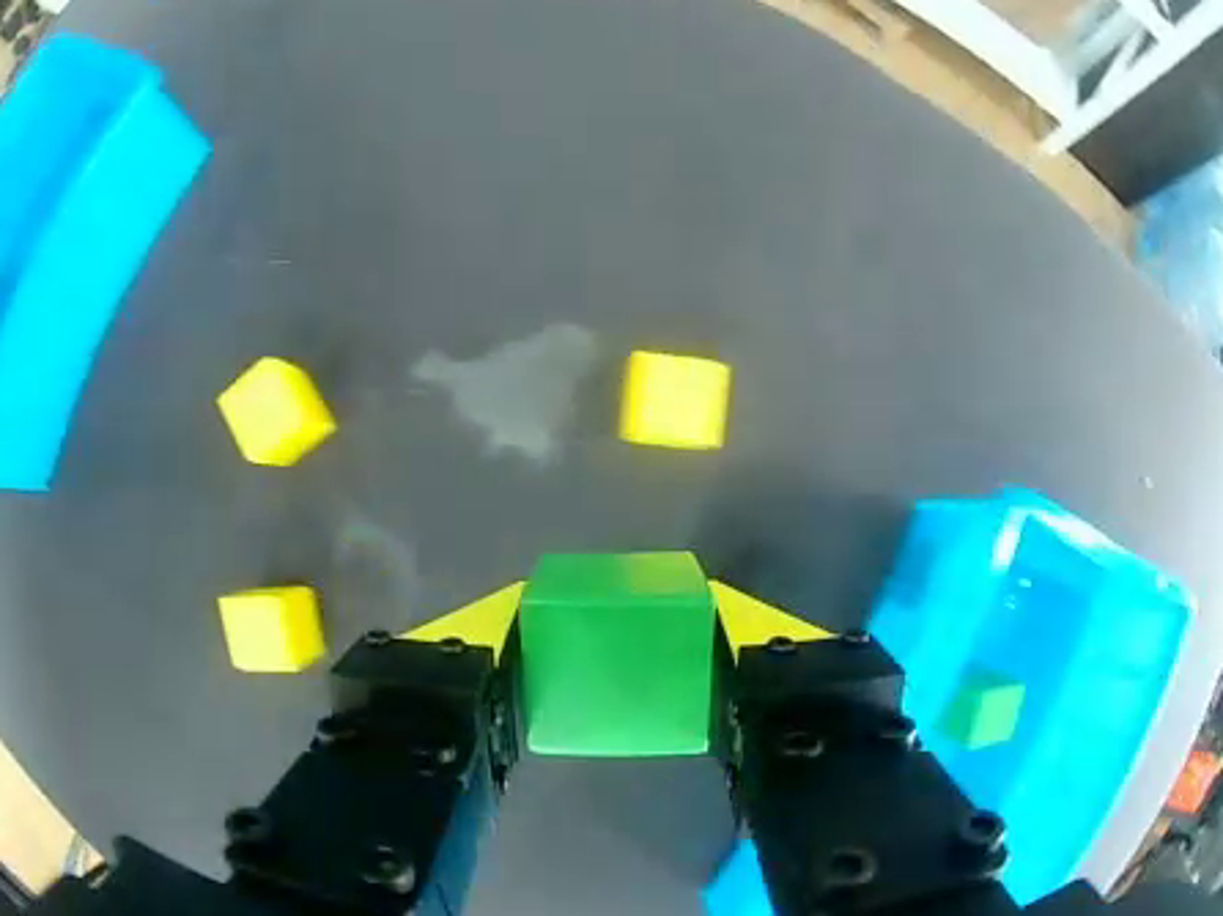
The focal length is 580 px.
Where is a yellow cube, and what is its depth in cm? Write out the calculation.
Position in the image: (678, 393)
Opposite edges: (623, 395), (726, 407)
Apparent span = sqrt((726 - 623)**2 + (407 - 395)**2) = 104 px
True span ~ 3.7 cm
Distance from the camera = focal length * true span / apparent span = 580 * 3.7 / 104 = 20.6 cm
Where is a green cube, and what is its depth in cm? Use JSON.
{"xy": [983, 714], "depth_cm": 19.0}
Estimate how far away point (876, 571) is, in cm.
22.3
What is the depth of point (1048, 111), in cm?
106.5
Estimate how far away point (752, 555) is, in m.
0.221
